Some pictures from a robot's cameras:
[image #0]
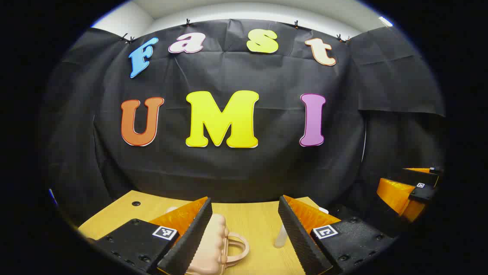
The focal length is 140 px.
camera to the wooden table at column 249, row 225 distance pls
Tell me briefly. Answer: It's 18.5 inches away.
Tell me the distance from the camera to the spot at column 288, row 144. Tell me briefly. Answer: Maybe 24.7 inches.
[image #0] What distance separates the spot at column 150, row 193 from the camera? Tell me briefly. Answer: It's about 23.3 inches away.
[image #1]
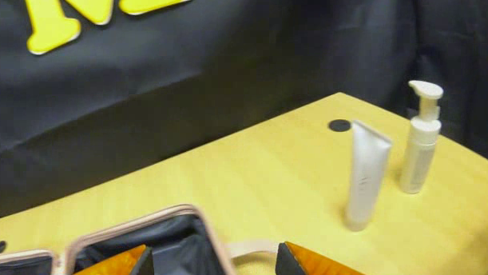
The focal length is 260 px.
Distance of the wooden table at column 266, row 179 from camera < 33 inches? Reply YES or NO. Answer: YES.
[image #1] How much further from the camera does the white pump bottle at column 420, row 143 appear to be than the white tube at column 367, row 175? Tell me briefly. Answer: Close to 1.9 inches.
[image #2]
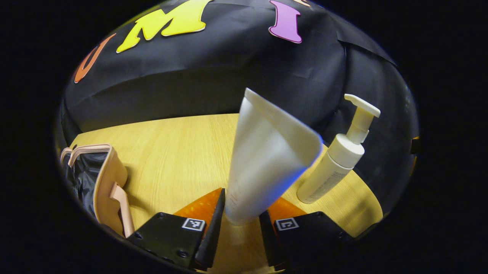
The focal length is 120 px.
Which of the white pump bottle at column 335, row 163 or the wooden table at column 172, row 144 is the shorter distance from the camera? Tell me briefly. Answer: The white pump bottle, it seems.
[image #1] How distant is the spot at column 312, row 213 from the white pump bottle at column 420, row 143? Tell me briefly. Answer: It comes to 7.6 inches.
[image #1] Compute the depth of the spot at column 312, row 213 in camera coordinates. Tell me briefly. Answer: The spot at column 312, row 213 sits about 13.9 inches away.
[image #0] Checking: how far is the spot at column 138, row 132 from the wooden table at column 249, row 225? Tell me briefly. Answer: The distance is about 29.7 inches.
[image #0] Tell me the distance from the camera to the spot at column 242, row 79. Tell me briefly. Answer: Roughly 23.9 inches from the viewpoint.
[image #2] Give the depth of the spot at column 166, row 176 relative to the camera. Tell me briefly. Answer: It's roughly 7.0 inches from the lens.
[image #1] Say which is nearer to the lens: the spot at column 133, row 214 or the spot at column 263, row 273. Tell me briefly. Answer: That would be the spot at column 263, row 273.
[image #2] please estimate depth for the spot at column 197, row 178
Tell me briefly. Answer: I'd estimate 7.4 inches.
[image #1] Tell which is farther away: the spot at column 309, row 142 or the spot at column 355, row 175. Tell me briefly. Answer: It's the spot at column 309, row 142.
